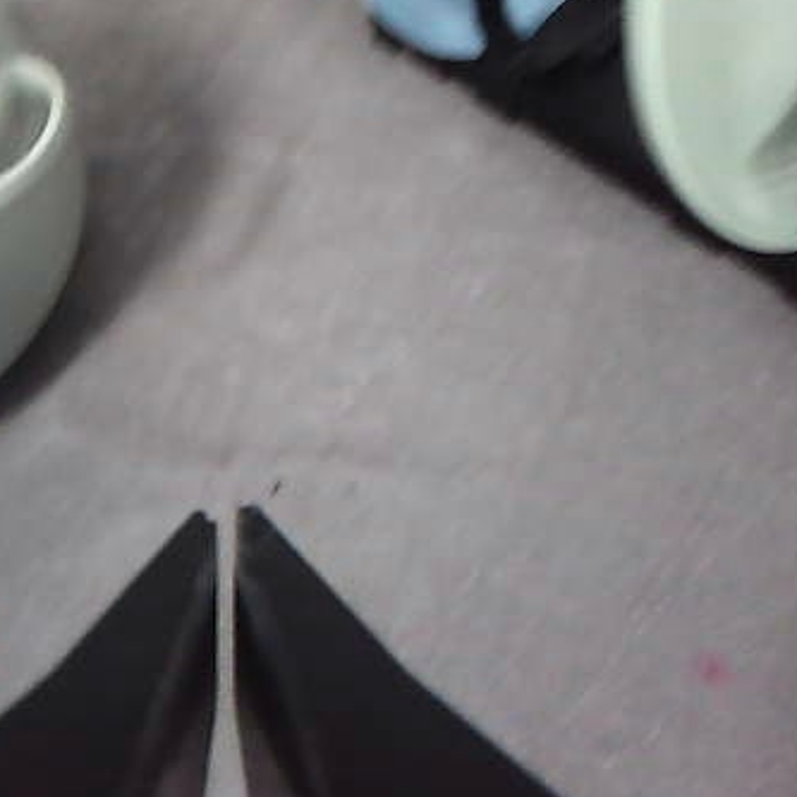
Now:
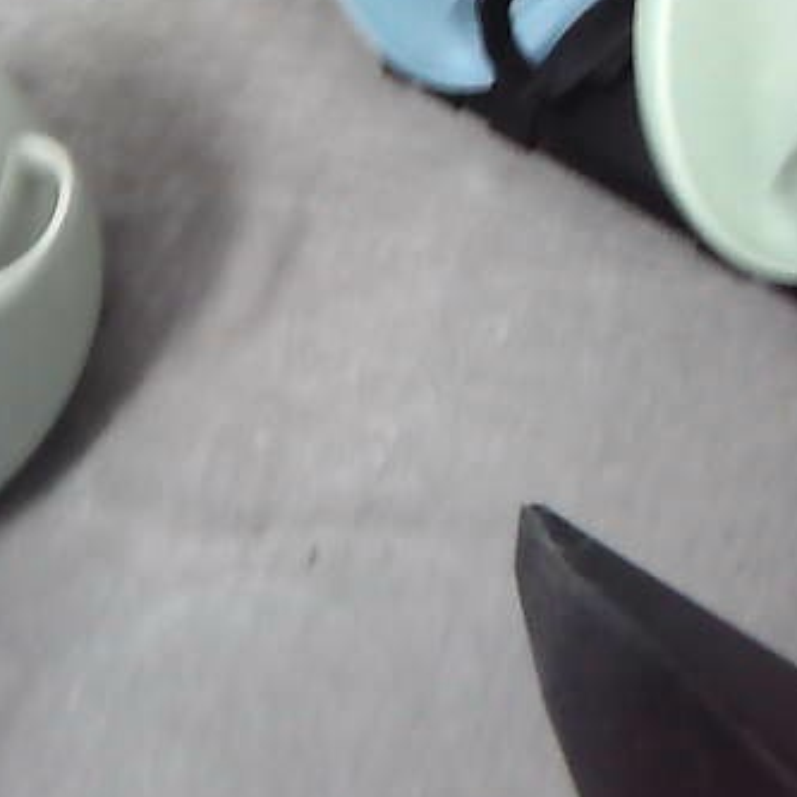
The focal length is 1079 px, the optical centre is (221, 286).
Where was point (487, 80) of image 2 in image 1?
[478, 46]
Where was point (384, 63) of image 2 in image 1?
[378, 24]
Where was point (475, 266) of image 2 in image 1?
[453, 226]
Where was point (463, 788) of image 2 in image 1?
hidden
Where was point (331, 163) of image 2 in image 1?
[317, 122]
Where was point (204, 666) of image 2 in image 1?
hidden
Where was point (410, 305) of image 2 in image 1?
[387, 259]
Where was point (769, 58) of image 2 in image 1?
[755, 31]
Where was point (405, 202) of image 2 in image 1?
[389, 162]
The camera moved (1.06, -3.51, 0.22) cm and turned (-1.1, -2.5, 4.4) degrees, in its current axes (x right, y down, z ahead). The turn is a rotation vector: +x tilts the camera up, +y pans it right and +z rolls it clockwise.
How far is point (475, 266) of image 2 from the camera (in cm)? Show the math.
In image 1: (453, 226)
Lens distortion: small
With the camera's turn undone = (453, 226) rotated by (1.1, 2.5, -4.4) degrees = (497, 185)
Disparity in y = 185 - 266 = -81 px
Pixels from centre = 185 - 286 = -101 px
Depth = (focal length × move down - pixels from centre × move ahead) / disparity = (1079 × (-3.51) - (-101) × 0.22) / (-81) = (-3787.29 - (-22.22)) / (-81) = -3765.07 / (-81) = 46.5 cm
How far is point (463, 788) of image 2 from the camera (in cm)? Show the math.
In image 1: hidden, so can't triangulate
Depth ≈ 35.8 cm
